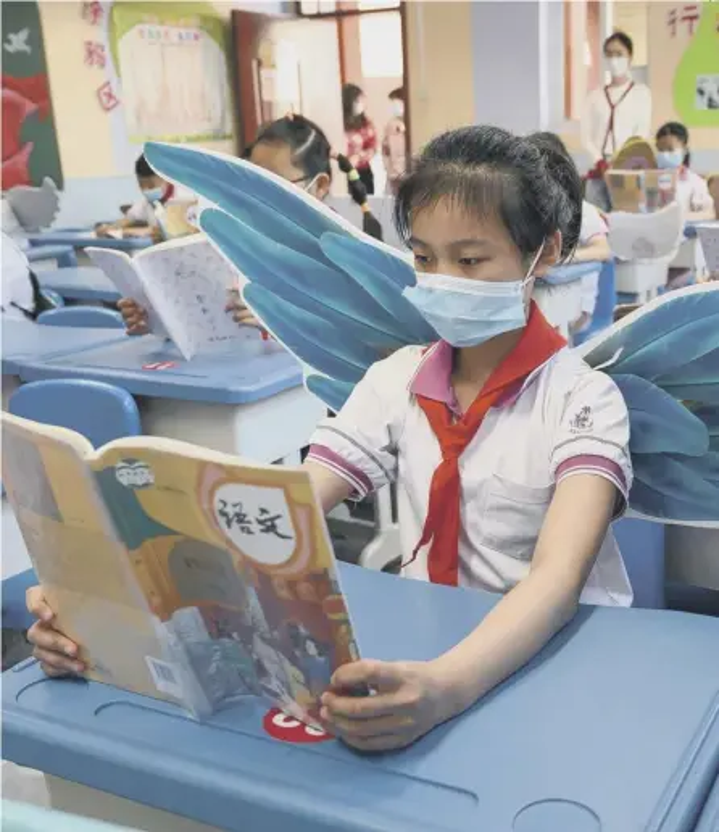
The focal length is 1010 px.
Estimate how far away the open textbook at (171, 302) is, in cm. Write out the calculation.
Edges: (92, 247), (190, 359)
Real size: about 32.3 cm
Apparent size = sqrt((190 - 92)^2 + (359 - 247)^2) = 149 px
Depth = focal length * real size / apparent size = 1010 * 32.3 / 149 = 218.9 cm
